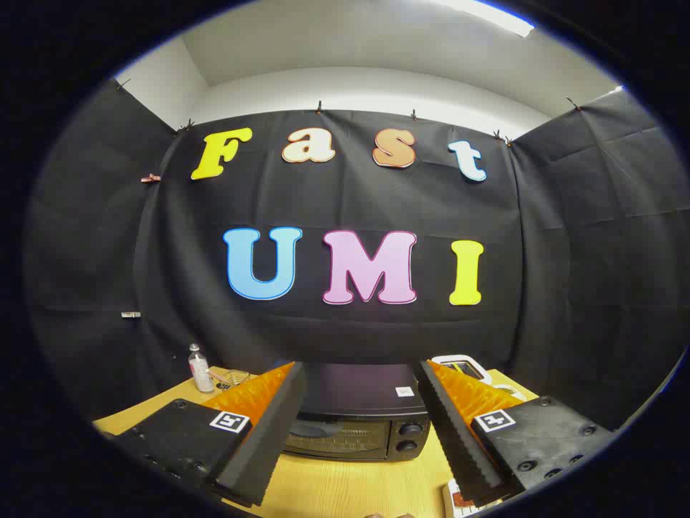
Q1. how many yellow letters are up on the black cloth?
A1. there are two yellow letters.

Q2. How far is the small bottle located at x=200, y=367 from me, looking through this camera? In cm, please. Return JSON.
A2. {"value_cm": 50.6}

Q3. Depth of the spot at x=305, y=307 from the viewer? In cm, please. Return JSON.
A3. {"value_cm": 84.1}

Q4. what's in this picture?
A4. a fisheye view of a gripper's two jaws in front of a dark toaster oven on a wooden table, with colorful letters on a black cloth behind it.

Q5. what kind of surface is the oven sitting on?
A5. it's on a light wooden table.

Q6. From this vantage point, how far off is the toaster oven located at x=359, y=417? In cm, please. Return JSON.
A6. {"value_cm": 27.0}

